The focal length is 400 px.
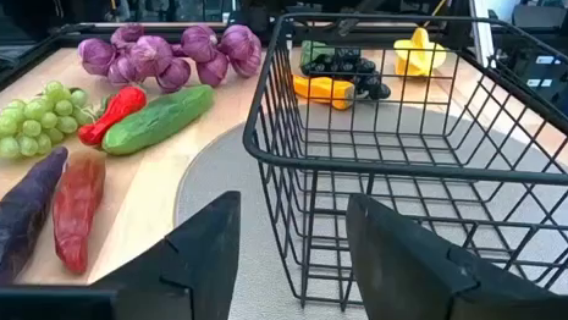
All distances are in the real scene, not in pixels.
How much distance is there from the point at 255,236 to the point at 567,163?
1.180ft

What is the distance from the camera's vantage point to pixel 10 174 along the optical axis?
381 millimetres

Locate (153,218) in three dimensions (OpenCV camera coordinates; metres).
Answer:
(-0.113, 0.050, 0.338)

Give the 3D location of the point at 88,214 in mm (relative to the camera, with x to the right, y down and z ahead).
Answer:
(-152, 42, 299)

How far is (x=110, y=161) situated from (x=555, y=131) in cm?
53.2

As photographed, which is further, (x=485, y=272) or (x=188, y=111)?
(x=188, y=111)

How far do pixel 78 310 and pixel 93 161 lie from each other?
0.350m

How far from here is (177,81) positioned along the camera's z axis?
52.1cm

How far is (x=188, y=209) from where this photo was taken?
1.153 feet

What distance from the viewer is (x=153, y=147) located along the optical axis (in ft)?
1.457

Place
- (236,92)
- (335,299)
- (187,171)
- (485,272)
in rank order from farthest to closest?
(236,92) → (187,171) → (335,299) → (485,272)

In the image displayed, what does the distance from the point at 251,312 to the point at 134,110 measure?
0.279 m

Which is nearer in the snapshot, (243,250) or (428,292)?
(428,292)

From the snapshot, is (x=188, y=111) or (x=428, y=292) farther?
(x=188, y=111)

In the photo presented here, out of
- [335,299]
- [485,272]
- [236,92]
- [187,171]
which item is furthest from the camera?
[236,92]

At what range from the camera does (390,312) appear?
0.266 feet

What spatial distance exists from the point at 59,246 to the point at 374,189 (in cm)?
27.5

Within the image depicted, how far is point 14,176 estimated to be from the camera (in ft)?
1.244

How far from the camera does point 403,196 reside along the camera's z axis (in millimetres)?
385

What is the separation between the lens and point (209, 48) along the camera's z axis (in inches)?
20.30

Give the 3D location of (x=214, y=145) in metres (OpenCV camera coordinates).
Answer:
(-0.082, -0.017, 0.458)

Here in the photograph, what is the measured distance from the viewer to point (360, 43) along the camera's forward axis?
0.723 meters

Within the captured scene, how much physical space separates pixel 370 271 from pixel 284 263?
0.625ft
